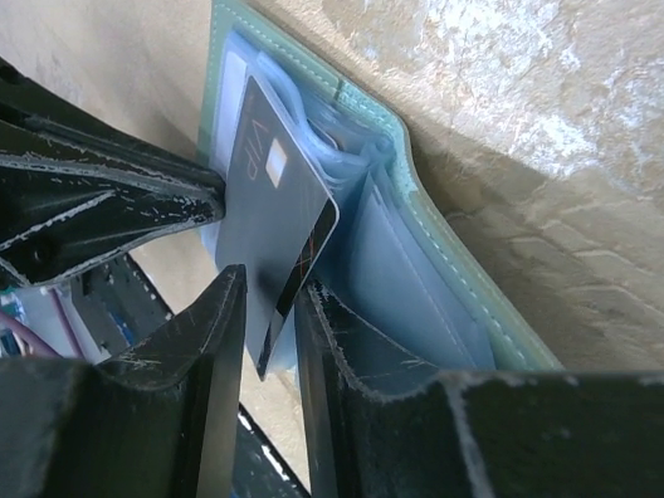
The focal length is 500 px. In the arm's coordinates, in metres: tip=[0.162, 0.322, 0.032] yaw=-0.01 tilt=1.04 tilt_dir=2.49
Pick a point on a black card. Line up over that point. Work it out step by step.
Black card: at (282, 214)
Spot straight below the gripper: (268, 275)
Error right in the image: about 0.008 m
Error up in the image: about 0.022 m
Image right, in the arm's axes = (cos(yaw), sin(yaw)) = (cos(-0.01), sin(-0.01)) = (1.000, -0.010)
Image up, in the arm's axes = (-sin(yaw), cos(yaw)) = (0.010, 1.000)
Move = error right * image right + error up * image up = 0.008 * (1.000, -0.010) + 0.022 * (0.010, 1.000) = (0.008, 0.022) m
Target = tip + move = (0.162, 0.322) + (0.008, 0.022) = (0.170, 0.344) m
Distance to move = sqrt(0.008^2 + 0.022^2) = 0.023 m
Lined up before moving (within 0.02 m)? 0.023 >= 0.02, so no
